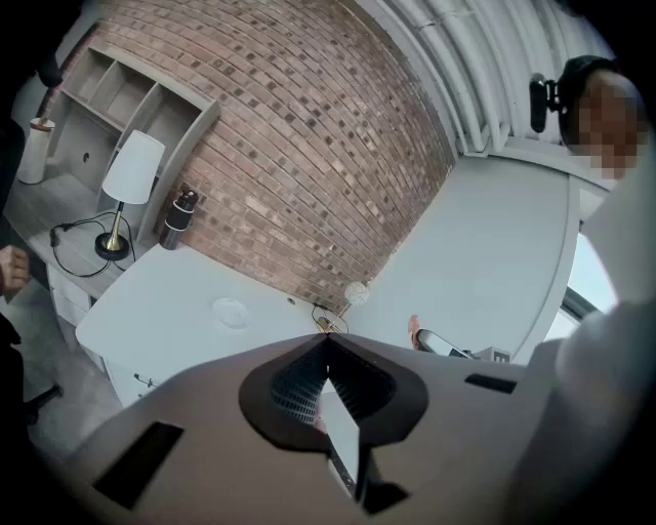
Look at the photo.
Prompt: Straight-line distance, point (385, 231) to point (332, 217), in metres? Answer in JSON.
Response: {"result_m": 0.458}

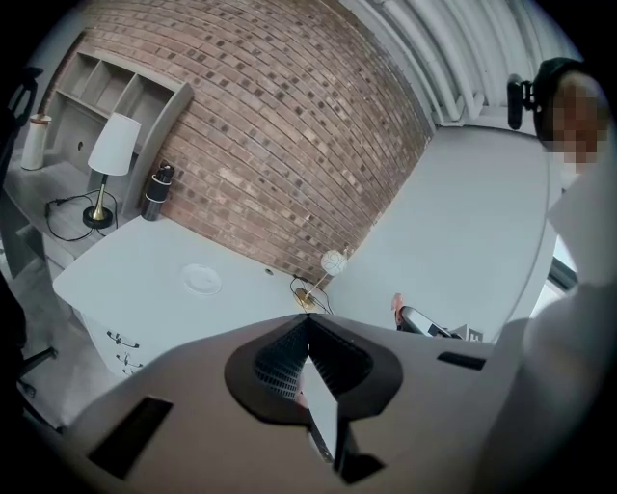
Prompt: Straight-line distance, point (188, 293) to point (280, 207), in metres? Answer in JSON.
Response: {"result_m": 0.596}

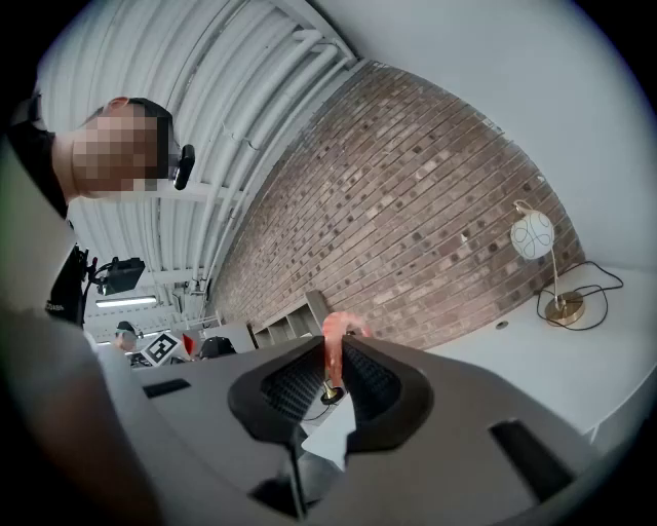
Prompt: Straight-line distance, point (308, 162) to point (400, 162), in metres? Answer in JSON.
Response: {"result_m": 0.711}

